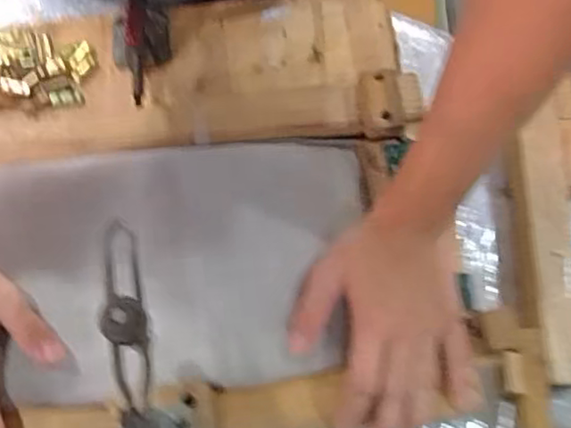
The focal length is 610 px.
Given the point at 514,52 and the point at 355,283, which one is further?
the point at 355,283

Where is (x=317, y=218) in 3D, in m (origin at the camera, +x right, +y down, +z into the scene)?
(0.026, 0.003, 0.503)

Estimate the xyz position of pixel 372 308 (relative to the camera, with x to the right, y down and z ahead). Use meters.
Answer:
(0.063, 0.069, 0.454)

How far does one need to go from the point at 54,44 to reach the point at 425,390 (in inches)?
18.68

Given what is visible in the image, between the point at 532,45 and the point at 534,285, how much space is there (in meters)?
0.250

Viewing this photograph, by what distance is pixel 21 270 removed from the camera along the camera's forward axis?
1.555ft

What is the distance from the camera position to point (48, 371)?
45.0 centimetres

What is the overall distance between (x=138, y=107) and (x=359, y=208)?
225mm

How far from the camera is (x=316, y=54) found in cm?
62.3

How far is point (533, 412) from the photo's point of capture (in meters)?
0.498

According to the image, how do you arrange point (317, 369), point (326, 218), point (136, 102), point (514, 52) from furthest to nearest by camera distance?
point (136, 102), point (326, 218), point (317, 369), point (514, 52)

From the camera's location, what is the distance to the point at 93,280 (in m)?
0.477

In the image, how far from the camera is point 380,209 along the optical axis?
1.549ft

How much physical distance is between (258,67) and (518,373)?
367mm

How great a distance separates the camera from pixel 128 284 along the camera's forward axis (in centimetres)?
47.7

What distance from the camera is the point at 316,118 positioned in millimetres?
554

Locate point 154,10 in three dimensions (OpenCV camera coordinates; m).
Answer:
(-0.136, -0.211, 0.631)

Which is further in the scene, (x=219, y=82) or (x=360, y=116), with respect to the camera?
(x=219, y=82)

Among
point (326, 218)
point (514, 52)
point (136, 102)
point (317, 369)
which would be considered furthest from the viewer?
point (136, 102)

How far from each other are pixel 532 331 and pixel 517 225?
10.3 centimetres

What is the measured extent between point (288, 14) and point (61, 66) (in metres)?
0.237

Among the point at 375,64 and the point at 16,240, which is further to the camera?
the point at 375,64

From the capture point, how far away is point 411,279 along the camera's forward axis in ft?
1.465
